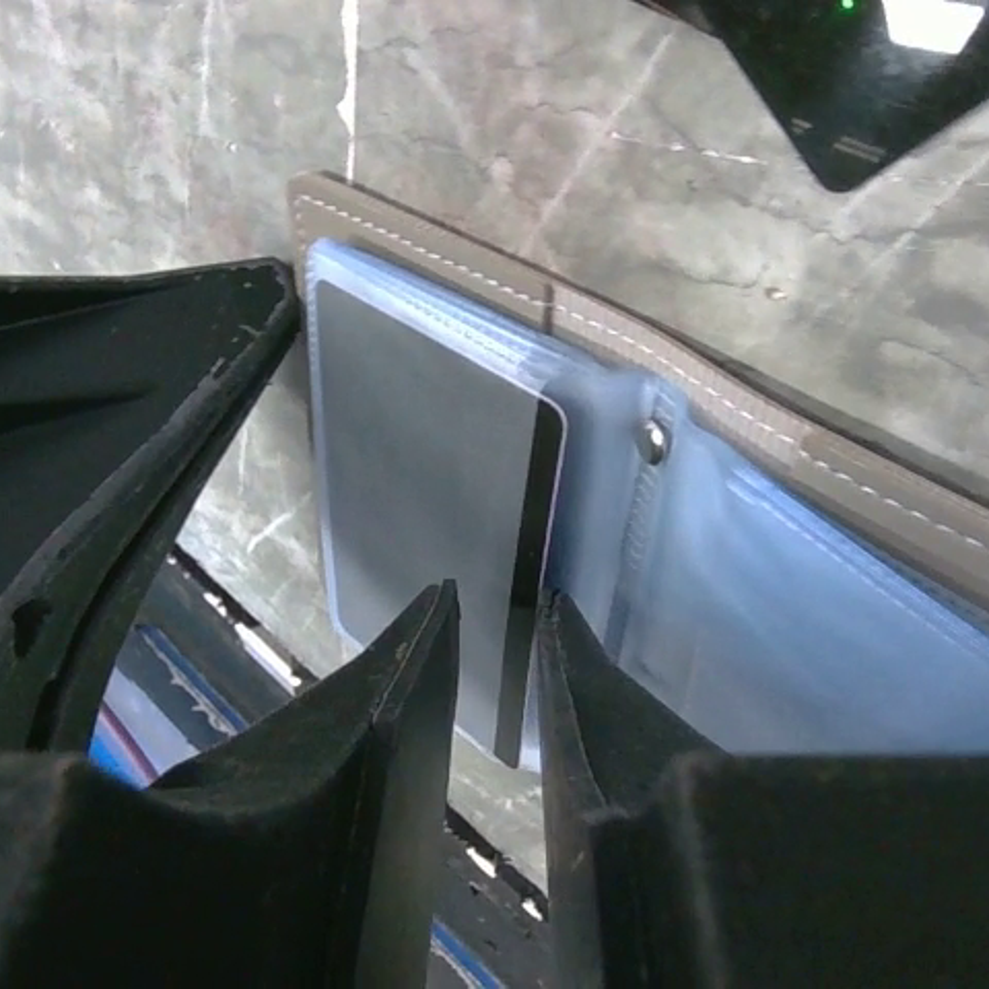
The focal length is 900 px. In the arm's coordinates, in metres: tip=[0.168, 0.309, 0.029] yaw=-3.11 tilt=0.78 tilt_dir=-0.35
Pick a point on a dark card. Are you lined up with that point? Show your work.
Dark card: at (431, 464)
Where the gripper would land if lowered straight down: (507, 592)
Gap right in the image ≈ -0.017 m
Gap up in the image ≈ 0.019 m
Image right, in the arm's axes = (cos(yaw), sin(yaw)) = (cos(-3.11), sin(-3.11)) = (-1.000, -0.032)
Image up, in the arm's axes = (-sin(yaw), cos(yaw)) = (0.032, -1.000)
Move = gap right * image right + gap up * image up = -0.017 * (-1.000, -0.032) + 0.019 * (0.032, -1.000) = (0.018, -0.018) m
Target = tip + move = (0.168, 0.309) + (0.018, -0.018) = (0.186, 0.291) m
Distance to move = sqrt(0.018^2 + (-0.018)^2) = 0.025 m
Lined up (within 0.02 m)? 0.025 >= 0.02, so no
